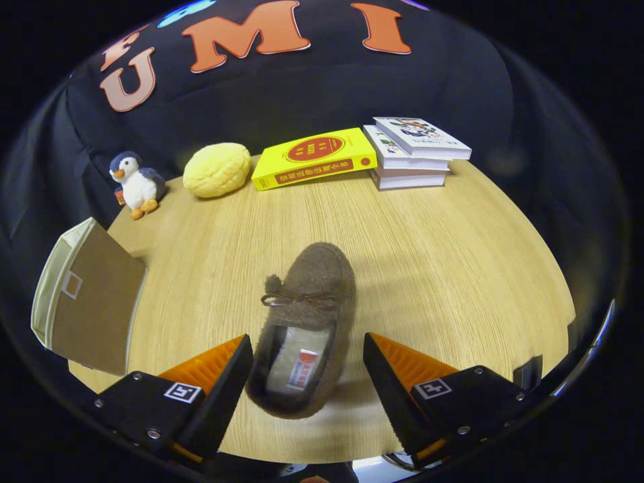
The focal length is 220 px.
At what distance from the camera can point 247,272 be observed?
1.032 ft

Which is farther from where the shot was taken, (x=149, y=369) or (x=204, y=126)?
(x=204, y=126)

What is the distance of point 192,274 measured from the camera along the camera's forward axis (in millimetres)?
323

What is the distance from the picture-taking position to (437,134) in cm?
41.0

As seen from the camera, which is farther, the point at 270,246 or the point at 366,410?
the point at 270,246

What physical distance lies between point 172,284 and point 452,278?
0.449m

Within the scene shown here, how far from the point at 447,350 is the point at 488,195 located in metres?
0.394

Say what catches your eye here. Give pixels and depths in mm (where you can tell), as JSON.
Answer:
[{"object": "storage box", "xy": [86, 302]}, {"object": "wooden table", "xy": [442, 254], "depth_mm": 302}, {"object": "yellow book", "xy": [314, 158], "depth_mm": 420}, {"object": "brown fuzzy shoe", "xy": [311, 314], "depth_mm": 187}, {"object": "penguin plush", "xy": [138, 183], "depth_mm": 428}, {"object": "yellow bun-shaped cushion", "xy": [218, 170], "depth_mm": 406}]

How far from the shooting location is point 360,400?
0.179 metres

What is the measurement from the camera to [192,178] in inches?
15.78

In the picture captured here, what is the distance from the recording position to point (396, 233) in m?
0.336

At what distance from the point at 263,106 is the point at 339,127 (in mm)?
232

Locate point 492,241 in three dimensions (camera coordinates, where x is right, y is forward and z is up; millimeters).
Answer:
(306, 308, 5)

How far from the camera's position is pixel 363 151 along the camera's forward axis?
0.401 meters

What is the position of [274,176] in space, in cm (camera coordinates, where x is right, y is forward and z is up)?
(-9.5, 42.8, 15.5)

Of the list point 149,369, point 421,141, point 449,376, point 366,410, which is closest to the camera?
point 449,376

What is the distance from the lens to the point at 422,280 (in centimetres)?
27.7

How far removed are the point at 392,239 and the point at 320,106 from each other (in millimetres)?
485
